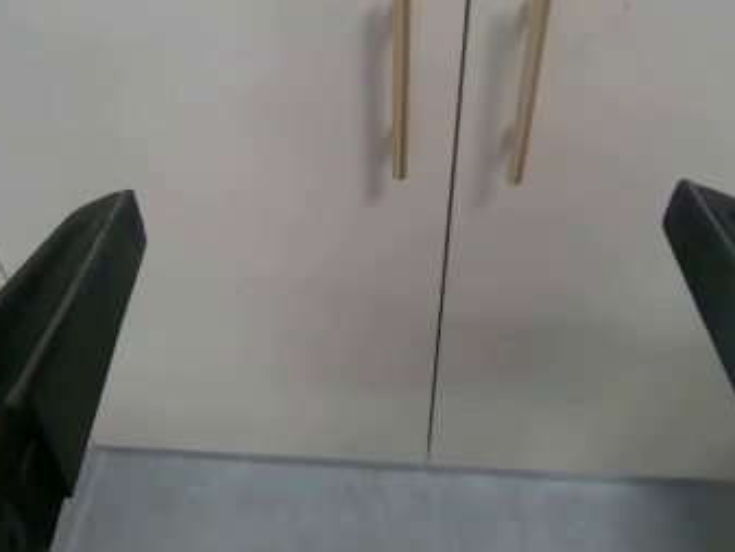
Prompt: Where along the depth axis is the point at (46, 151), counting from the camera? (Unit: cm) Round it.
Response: 50 cm

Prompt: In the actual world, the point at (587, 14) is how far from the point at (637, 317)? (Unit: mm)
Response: 291 mm

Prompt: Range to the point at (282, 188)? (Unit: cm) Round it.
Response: 52 cm

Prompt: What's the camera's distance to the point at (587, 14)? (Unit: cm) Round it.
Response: 41 cm

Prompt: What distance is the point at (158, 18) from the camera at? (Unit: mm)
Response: 420 mm

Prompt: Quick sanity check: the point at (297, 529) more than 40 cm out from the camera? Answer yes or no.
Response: yes

